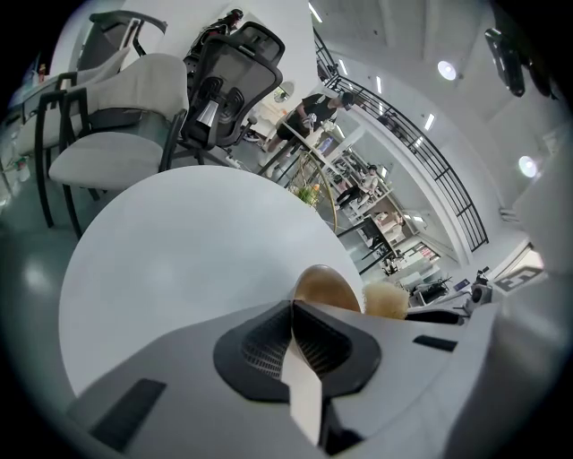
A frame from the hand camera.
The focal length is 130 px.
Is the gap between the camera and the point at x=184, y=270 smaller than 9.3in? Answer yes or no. Yes.
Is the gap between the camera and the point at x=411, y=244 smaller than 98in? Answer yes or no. No.
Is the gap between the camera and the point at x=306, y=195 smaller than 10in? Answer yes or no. No.
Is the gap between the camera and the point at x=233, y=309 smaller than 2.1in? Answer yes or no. No.
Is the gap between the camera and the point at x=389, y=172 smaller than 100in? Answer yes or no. No.
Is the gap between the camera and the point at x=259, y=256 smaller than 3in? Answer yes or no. No.
